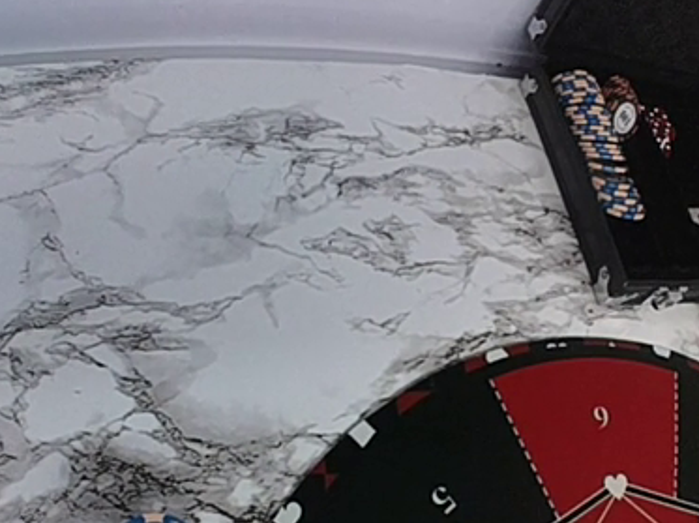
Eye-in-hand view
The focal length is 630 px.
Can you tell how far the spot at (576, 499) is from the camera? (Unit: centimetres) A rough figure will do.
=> 32 cm.
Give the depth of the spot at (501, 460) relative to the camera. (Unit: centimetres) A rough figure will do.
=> 32 cm.
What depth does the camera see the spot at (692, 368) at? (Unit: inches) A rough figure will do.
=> 15 in.
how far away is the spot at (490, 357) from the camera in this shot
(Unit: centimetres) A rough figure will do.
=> 36 cm.
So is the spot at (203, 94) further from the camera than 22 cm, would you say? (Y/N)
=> Y.
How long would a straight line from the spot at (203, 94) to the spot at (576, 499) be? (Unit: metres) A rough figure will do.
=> 0.35 m.
